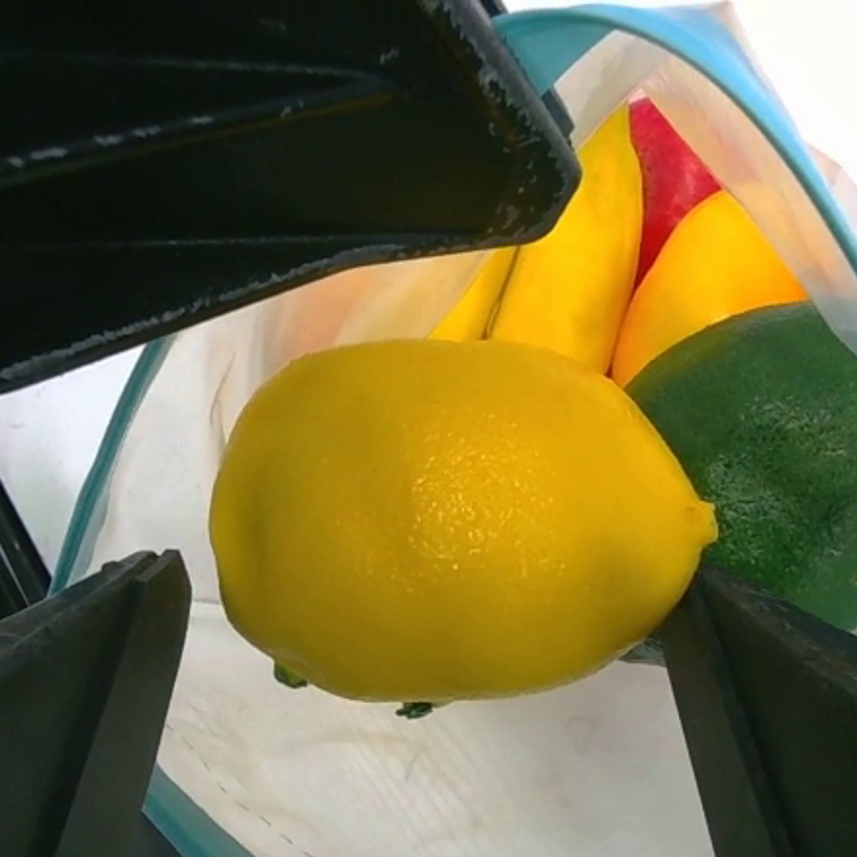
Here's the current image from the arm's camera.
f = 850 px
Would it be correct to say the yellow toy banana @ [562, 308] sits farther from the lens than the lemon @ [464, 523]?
yes

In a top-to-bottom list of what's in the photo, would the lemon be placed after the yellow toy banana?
yes

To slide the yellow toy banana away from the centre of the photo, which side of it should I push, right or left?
left

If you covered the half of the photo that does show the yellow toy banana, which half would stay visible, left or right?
left

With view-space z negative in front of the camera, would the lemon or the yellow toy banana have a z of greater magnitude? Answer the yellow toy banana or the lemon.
the yellow toy banana

